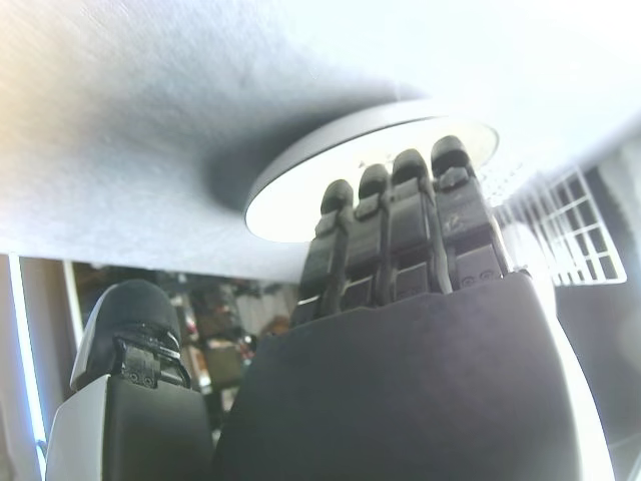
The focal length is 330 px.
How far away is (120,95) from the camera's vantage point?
0.428 ft

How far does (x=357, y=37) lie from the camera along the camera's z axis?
0.144 meters

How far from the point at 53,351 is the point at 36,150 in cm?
48.8

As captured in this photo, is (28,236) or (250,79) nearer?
(250,79)

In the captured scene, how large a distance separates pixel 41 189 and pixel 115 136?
57 millimetres

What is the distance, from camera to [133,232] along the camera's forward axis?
9.81 inches

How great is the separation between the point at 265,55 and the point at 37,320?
577 millimetres

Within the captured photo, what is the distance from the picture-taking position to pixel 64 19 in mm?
97

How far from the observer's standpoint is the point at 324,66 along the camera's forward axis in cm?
15.4

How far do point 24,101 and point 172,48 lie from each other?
5.8 cm

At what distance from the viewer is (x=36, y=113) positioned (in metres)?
0.125

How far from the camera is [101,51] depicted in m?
0.111

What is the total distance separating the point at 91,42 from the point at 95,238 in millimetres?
173

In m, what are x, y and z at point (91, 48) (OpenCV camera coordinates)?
(-0.084, -0.070, 0.108)

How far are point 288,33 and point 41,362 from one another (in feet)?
1.895

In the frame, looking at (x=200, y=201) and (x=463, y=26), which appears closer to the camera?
(x=463, y=26)

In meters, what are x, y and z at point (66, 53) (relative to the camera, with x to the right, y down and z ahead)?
(-0.092, -0.067, 0.107)

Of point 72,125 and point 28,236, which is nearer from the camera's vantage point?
point 72,125

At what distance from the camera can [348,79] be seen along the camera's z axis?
16.8 centimetres

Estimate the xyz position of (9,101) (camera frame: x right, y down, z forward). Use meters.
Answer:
(-0.121, -0.056, 0.115)

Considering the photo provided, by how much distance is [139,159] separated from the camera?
17.2 centimetres
